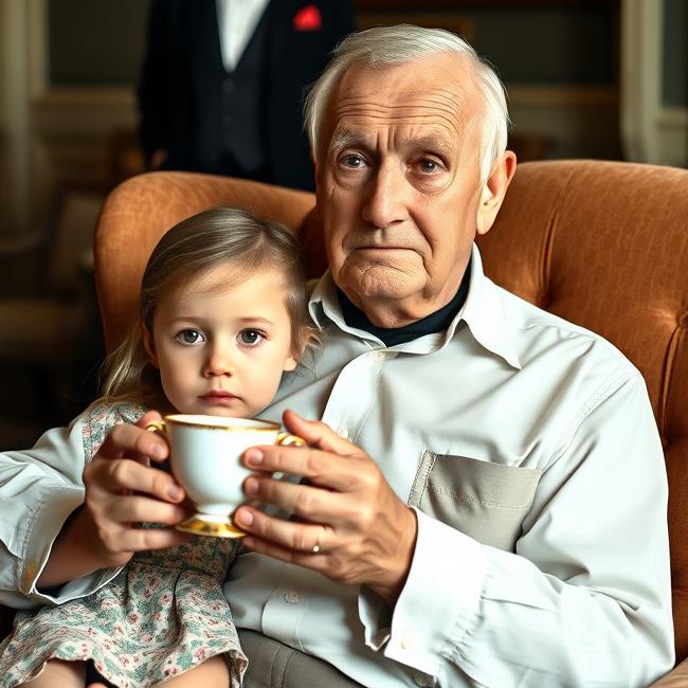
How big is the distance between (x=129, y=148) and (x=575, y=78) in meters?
1.79

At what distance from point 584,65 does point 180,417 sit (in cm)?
380

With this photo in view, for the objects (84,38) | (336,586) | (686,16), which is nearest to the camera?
(336,586)

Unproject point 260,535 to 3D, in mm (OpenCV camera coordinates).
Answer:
(-74, 169, 1203)

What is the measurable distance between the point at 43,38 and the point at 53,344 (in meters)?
1.93

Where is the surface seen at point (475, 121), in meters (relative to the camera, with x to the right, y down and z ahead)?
(0.15, -0.25, 1.54)

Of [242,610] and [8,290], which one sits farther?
[8,290]

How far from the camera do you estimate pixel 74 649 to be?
1.41 m

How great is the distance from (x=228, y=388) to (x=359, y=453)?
29 cm

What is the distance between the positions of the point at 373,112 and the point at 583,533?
1.68 feet

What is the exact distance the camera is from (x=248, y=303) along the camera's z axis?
149 centimetres

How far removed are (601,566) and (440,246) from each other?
39 centimetres

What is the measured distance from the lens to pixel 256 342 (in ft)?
4.94

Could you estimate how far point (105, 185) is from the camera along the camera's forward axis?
521 centimetres

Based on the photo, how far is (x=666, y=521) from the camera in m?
1.45

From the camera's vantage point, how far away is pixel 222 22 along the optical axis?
4145 millimetres

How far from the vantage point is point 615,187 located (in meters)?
1.78

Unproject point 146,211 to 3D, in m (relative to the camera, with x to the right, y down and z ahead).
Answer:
(-0.28, -0.19, 1.89)

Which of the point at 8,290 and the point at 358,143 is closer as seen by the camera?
the point at 358,143

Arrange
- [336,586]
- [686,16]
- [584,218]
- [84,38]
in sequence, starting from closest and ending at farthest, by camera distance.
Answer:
[336,586], [584,218], [686,16], [84,38]

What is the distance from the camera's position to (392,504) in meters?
1.25

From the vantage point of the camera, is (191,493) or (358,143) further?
(358,143)

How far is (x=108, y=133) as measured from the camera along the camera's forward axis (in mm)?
5805
